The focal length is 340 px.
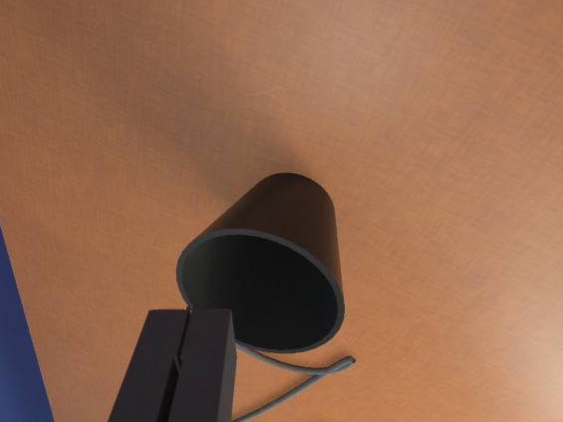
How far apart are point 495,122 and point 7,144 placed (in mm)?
313

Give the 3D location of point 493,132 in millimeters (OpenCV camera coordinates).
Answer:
(103, -38, 164)

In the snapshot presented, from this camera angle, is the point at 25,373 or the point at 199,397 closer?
the point at 199,397

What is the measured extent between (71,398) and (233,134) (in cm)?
53.5

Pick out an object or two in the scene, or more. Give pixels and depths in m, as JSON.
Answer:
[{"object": "cup", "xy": [270, 271], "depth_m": 0.213}]

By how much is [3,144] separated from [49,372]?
1.228 feet

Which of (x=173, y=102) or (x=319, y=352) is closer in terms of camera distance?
(x=173, y=102)

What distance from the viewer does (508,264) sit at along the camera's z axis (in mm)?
200

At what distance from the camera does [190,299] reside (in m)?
0.170

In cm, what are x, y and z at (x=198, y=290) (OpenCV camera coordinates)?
(-4.4, 4.2, 17.6)

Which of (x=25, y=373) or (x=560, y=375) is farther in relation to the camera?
(x=25, y=373)

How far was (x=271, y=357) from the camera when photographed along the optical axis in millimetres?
313

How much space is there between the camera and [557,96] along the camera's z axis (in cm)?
15.0

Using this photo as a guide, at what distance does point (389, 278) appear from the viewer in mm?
228

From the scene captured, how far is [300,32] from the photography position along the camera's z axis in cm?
16.0

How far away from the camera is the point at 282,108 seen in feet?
0.596

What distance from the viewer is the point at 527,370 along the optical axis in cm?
24.4
